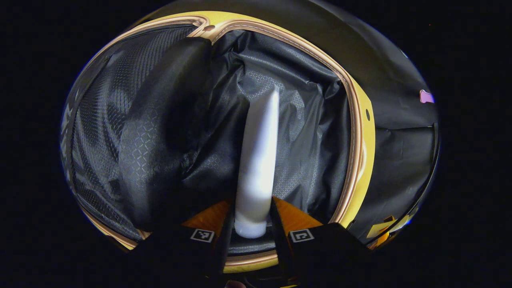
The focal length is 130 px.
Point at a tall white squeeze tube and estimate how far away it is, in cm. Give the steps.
Position in the image: (257, 170)
Opposite edges: (240, 160), (275, 164)
Span in the image = sqrt((275 - 240)**2 + (164 - 160)**2) = 35 px
Real span ~ 3.3 cm
Distance from the camera = focal length * real span / span in the image = 130 * 3.3 / 35 = 12.3 cm
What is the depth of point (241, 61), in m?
0.126
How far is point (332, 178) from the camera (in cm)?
15.4
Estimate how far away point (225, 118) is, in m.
0.129
